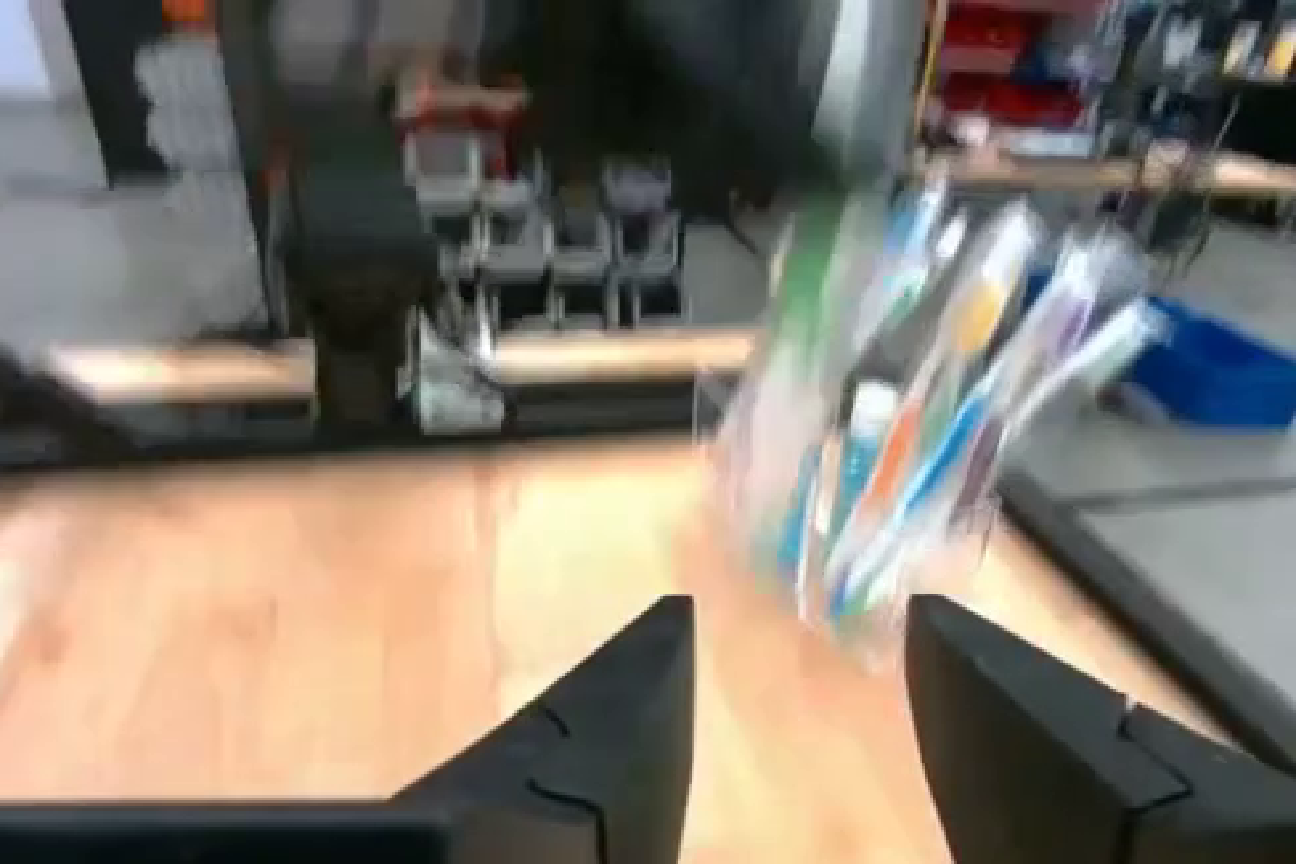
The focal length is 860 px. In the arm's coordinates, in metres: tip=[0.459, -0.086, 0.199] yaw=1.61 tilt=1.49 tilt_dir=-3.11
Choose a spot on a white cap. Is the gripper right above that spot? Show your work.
White cap: at (875, 393)
Going straight down, the gripper lands: below the picture
Offset right in the picture ≈ 0.068 m
Offset up in the picture ≈ 0.295 m
Picture right, in the arm's axes = (cos(yaw), sin(yaw)) = (cos(1.61), sin(1.61)) = (-0.039, 0.999)
Picture up, in the arm's axes = (-sin(yaw), cos(yaw)) = (-0.999, -0.039)
Move = offset right × picture right + offset up × picture up = 0.068 × (-0.039, 0.999) + 0.295 × (-0.999, -0.039) = (-0.297, 0.056) m
Goal = tip + move = (0.459, -0.086) + (-0.297, 0.056) = (0.162, -0.030) m
Length of the move = √((-0.297)² + 0.056²) = 0.302 m
Lined up (within 0.02 m)? 0.302 ≥ 0.02, so no
